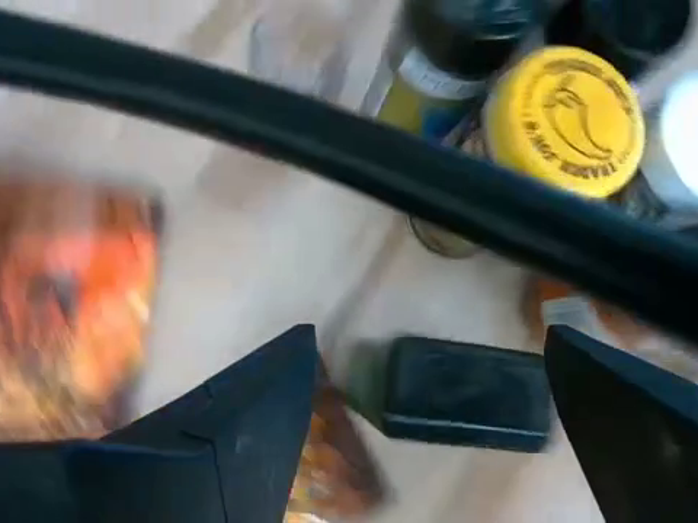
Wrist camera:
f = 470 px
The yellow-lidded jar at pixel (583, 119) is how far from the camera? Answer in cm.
13.3 centimeters.
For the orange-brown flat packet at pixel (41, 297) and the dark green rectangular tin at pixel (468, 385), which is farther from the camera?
The orange-brown flat packet.
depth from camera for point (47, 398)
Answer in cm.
19.6 centimeters.
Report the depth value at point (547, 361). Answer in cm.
10.2 centimeters.
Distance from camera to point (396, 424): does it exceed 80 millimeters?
Yes.
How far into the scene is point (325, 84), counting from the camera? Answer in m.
0.195 meters.
